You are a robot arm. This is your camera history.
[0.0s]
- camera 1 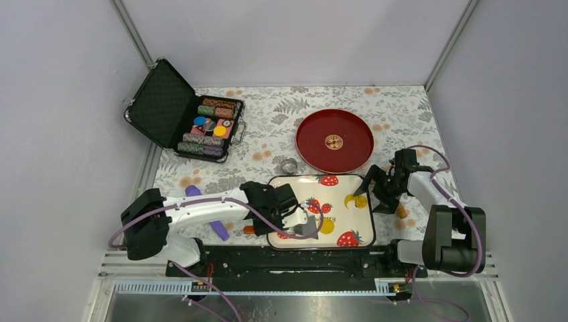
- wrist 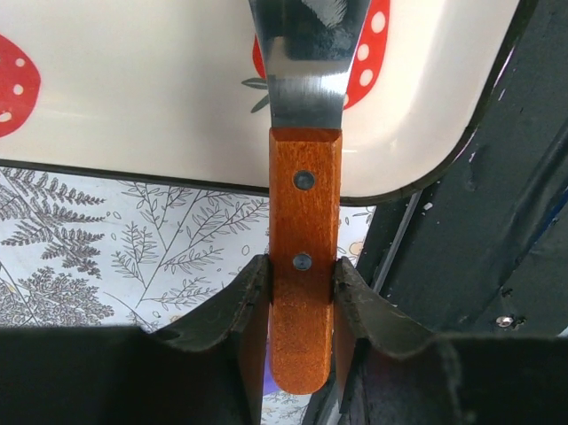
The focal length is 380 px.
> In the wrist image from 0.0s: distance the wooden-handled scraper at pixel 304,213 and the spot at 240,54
Around 64 millimeters, point to point.
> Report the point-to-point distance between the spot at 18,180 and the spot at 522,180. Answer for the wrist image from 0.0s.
My estimate is 238 millimeters.
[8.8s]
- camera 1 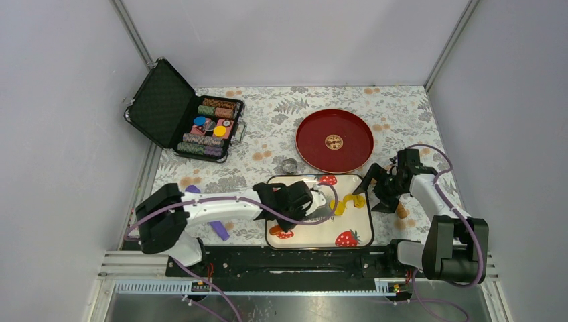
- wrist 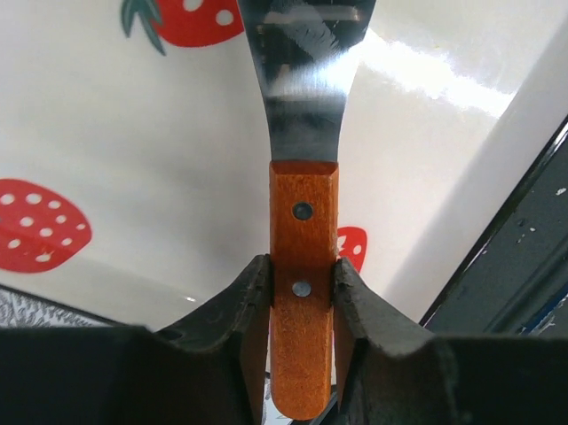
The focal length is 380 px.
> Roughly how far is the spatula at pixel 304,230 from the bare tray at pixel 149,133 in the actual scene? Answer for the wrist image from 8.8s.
~83 millimeters
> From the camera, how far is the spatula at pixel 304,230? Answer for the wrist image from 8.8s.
It's 127 millimeters away.
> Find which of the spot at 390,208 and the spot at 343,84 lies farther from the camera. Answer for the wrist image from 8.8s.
The spot at 390,208 is deeper.
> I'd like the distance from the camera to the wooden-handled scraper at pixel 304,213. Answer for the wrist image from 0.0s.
Depth: 125 millimeters.
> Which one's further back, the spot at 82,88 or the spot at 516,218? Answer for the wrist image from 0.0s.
The spot at 516,218, by depth.
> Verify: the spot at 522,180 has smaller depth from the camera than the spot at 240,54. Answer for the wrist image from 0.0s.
no
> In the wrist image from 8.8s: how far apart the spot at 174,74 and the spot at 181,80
~3 millimeters
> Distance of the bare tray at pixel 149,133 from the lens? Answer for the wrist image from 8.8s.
The camera is 164 millimeters from the bare tray at pixel 149,133.
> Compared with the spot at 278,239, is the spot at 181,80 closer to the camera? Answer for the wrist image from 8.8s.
no
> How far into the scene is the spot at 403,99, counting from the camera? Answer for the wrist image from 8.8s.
It's roughly 152 millimeters from the lens.
